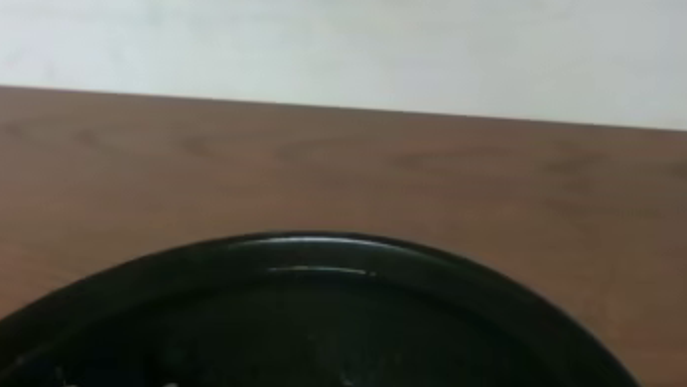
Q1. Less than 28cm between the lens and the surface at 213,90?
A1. no

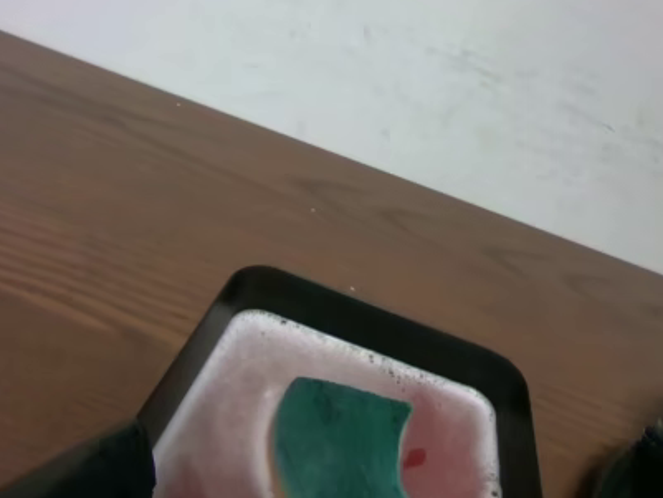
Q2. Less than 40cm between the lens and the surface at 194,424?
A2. yes

